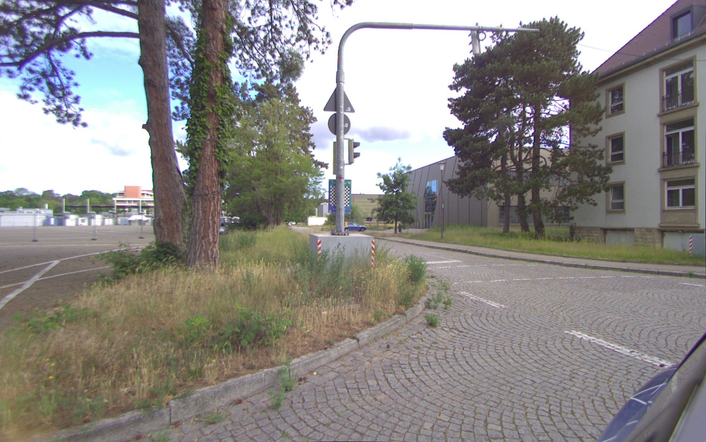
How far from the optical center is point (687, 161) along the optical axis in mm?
22420

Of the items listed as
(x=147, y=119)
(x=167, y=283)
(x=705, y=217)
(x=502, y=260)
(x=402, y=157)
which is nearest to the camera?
(x=167, y=283)

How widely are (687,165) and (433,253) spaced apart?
18618mm

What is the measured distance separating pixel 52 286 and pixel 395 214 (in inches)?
1193

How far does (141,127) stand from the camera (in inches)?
349

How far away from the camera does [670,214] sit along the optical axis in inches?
915

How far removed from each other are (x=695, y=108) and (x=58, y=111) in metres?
32.2

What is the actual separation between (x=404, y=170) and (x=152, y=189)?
3098cm

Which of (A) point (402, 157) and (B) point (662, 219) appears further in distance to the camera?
(A) point (402, 157)

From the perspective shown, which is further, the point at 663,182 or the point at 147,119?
the point at 663,182

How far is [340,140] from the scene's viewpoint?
925cm

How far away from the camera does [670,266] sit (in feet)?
40.0

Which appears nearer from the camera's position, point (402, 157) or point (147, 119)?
point (147, 119)

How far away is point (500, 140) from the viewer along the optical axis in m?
26.0

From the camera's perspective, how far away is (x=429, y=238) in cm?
2741

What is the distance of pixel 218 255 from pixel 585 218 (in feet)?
99.5

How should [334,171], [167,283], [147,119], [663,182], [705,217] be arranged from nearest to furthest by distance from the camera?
[167,283]
[147,119]
[334,171]
[705,217]
[663,182]

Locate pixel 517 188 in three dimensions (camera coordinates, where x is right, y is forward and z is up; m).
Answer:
(11.23, 24.24, 1.81)

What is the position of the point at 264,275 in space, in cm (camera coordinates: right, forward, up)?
(-165, 714, -110)

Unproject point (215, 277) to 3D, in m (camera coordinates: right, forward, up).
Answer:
(-2.41, 6.63, -1.06)

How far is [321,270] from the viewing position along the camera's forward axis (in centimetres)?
728

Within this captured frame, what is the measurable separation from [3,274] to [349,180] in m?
8.58

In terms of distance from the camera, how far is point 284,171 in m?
41.8
